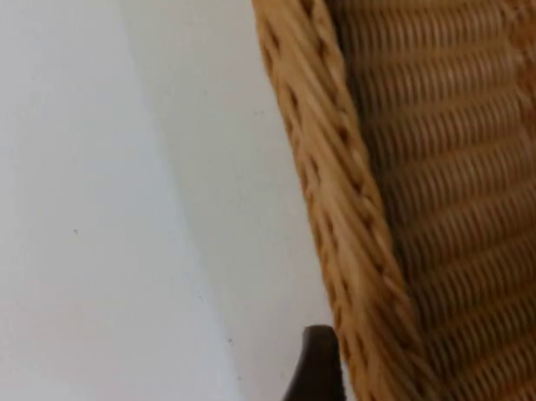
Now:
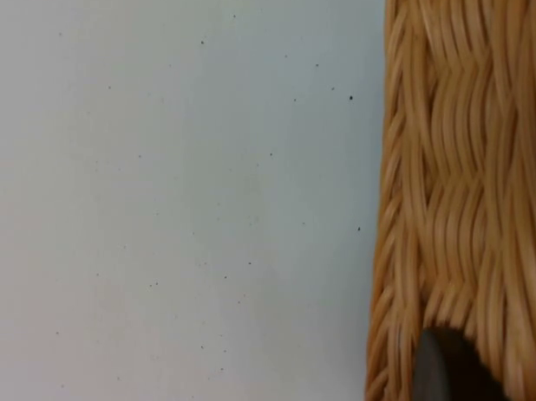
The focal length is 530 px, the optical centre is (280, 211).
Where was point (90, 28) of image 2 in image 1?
out of view
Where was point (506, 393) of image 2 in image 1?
on the gripper
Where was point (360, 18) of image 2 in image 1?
out of view
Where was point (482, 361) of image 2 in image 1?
on the gripper
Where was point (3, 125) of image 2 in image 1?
out of view
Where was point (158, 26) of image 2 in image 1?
out of view
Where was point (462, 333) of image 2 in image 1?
on the gripper
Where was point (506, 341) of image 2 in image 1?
on the gripper
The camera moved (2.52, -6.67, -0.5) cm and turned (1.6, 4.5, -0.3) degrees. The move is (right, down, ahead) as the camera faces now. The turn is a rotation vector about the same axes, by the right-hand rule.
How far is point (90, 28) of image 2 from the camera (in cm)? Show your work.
In image 1: out of view, so can't triangulate
Estimated depth ≈ 21.8 cm
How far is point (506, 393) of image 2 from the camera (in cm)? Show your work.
In image 1: it moves with the camera, so can't triangulate
Estimated depth ≈ 8.9 cm
